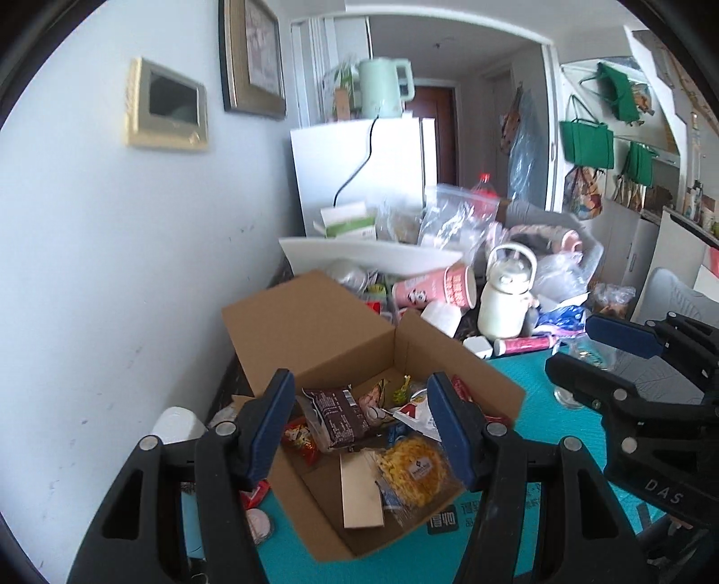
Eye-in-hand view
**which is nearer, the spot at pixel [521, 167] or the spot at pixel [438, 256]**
Between the spot at pixel [521, 167] and the spot at pixel [438, 256], the one closer to the camera is the spot at pixel [438, 256].

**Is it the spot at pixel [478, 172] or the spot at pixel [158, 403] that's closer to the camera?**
Of the spot at pixel [478, 172] and the spot at pixel [158, 403], the camera is closer to the spot at pixel [158, 403].

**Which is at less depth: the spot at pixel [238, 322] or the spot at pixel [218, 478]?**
The nearer to the camera, of the spot at pixel [238, 322] and the spot at pixel [218, 478], is the spot at pixel [218, 478].

